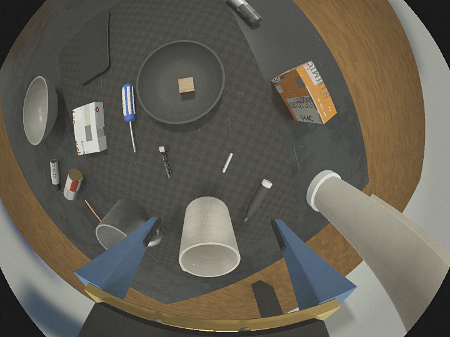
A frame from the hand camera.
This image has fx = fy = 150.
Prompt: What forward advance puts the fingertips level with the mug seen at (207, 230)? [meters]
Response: around 0.039 m

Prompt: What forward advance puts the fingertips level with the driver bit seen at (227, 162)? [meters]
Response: around 0.120 m

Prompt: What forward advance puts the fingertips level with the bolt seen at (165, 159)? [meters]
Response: around 0.103 m

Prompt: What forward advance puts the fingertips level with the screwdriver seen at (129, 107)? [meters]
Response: around 0.084 m

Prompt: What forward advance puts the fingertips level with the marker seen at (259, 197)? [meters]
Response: around 0.118 m

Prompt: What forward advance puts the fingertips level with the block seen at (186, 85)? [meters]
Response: around 0.089 m

